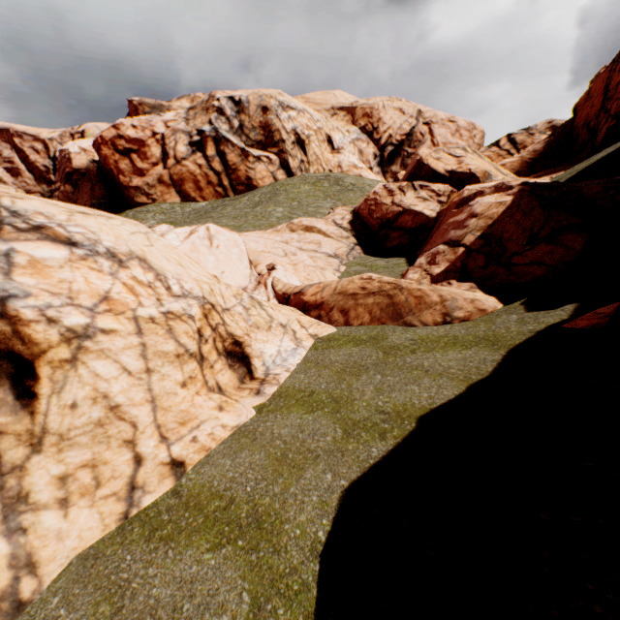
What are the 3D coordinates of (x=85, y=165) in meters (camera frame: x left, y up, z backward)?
(32.89, 21.24, -45.47)

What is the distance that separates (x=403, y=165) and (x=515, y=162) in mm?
30330

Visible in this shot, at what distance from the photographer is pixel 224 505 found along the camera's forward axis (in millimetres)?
5223

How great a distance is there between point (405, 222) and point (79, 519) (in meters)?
19.3

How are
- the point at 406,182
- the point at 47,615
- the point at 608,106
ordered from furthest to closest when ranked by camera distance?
the point at 608,106 > the point at 406,182 > the point at 47,615

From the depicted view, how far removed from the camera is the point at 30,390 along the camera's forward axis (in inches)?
197

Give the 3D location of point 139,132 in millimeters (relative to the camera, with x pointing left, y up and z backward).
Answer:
(22838, 23744, -41406)

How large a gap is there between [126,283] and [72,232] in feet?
4.57

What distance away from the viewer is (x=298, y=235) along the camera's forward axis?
68.4 ft

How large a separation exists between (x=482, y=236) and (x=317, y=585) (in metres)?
13.1

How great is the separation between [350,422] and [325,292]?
6.31m

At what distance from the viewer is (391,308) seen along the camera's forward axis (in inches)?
410

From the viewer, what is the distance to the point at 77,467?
521 centimetres

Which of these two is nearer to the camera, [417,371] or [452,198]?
[417,371]

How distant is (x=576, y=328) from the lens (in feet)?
22.7

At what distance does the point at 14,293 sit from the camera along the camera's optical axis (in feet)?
16.8

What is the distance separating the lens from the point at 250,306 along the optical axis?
9.52m

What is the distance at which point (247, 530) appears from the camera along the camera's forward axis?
472 centimetres

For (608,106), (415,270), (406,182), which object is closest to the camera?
(415,270)

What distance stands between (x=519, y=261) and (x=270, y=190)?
32.0 metres

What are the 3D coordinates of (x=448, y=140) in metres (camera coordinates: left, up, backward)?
(-27.25, 33.37, -61.19)

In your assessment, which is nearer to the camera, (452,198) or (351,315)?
(351,315)
